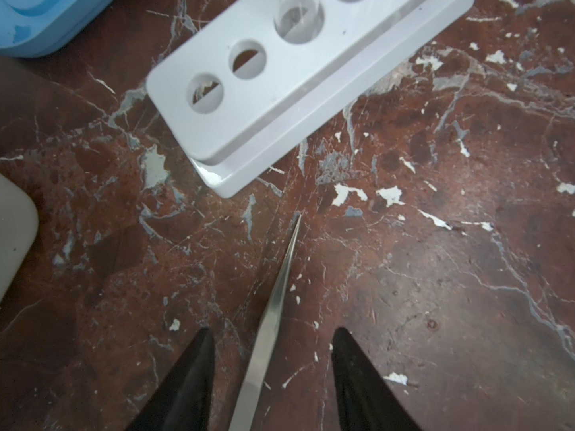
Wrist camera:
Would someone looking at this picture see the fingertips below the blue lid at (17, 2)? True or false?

True

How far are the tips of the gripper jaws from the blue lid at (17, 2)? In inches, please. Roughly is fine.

Around 8 inches

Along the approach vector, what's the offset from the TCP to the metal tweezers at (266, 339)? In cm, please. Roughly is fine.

Around 3 centimetres

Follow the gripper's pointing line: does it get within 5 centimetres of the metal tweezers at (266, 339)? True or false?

True

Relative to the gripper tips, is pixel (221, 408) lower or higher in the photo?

Lower

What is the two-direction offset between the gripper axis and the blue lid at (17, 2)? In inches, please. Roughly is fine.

6 inches to the left and 4 inches up

